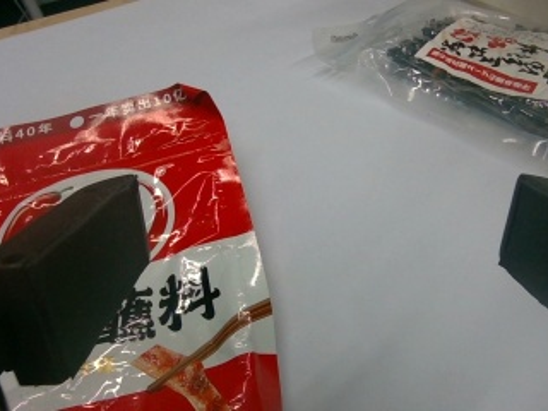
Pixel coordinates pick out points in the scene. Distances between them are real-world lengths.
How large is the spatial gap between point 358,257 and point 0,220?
0.178 m

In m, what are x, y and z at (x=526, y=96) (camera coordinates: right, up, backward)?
(0.170, 0.073, -0.237)

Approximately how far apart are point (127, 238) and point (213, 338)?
0.079 metres

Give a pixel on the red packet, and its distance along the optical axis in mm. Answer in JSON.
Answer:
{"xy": [185, 213], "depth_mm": 188}

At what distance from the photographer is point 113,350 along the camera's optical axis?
0.486 ft

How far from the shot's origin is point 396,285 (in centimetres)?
17.2

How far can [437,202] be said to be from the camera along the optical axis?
0.669 feet

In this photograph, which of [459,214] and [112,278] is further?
[459,214]

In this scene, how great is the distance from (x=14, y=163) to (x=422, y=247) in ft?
0.717

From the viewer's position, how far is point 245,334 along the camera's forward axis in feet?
0.483

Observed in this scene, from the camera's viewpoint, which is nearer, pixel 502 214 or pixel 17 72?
pixel 502 214

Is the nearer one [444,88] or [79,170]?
[79,170]

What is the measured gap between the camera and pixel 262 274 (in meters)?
0.167

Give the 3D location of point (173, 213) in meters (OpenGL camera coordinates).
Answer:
(-0.049, -0.004, -0.188)

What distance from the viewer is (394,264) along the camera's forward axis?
0.587 ft

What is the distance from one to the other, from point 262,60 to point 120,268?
0.882 feet

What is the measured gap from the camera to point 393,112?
0.260 metres

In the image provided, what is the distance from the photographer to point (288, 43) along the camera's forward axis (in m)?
0.330
